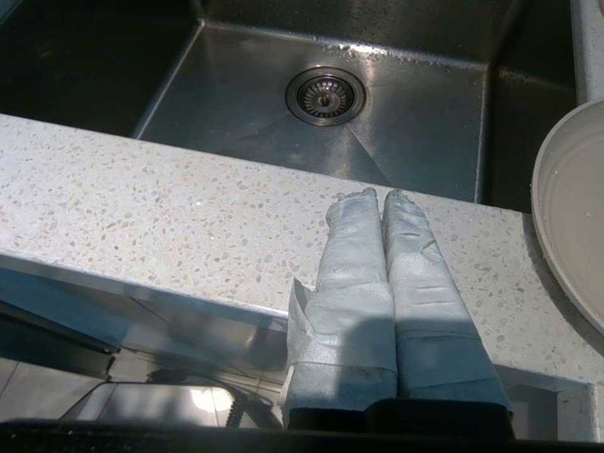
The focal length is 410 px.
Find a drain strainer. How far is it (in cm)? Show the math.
Pixel: (324, 90)
Edge pixels: (285, 96), (364, 96)
Span in the image = 364 − 285 = 79 px
Actual span ≈ 11.4 cm
Distance from the camera = focal length × actual span / span in the image = 410 × 11.4 / 79 = 59.2 cm
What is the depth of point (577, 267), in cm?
23.7
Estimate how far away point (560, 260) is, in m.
0.234
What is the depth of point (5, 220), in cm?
26.0
